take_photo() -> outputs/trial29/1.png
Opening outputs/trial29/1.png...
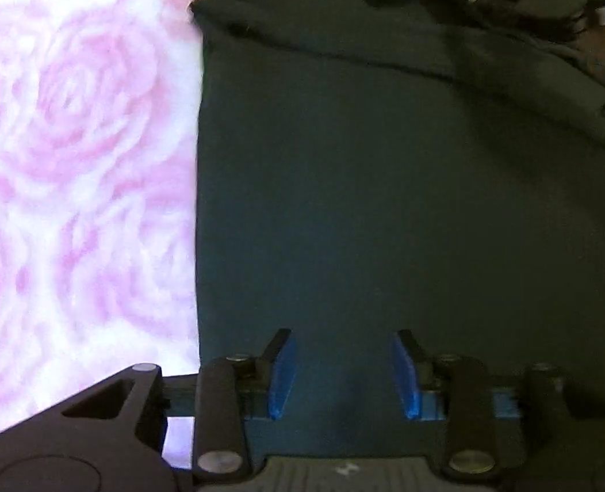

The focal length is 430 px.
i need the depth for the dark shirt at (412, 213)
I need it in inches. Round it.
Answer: It's 10 in away.
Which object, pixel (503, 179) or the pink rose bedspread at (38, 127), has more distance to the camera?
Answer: Probably pixel (503, 179).
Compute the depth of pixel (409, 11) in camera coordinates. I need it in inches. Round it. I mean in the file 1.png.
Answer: The camera is 11 in from pixel (409, 11).
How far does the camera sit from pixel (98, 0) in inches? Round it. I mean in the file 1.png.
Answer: About 10 in.
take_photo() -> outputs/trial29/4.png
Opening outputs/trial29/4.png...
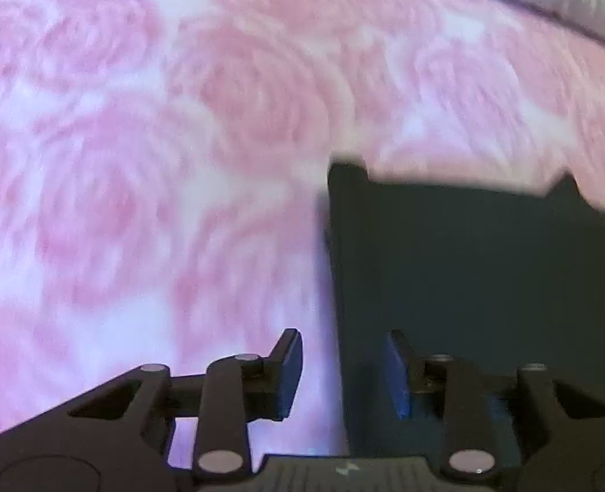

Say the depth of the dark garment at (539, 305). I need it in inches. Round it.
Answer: Around 9 in.
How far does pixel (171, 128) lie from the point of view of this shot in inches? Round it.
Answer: The camera is 10 in from pixel (171, 128).
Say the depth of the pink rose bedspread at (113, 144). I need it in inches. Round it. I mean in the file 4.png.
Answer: I'd estimate 9 in.
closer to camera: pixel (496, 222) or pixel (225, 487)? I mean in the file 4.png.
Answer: I'd say pixel (225, 487).
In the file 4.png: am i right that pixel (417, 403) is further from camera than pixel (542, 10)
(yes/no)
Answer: no
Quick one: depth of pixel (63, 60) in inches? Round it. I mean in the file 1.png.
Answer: I'd say 10 in.
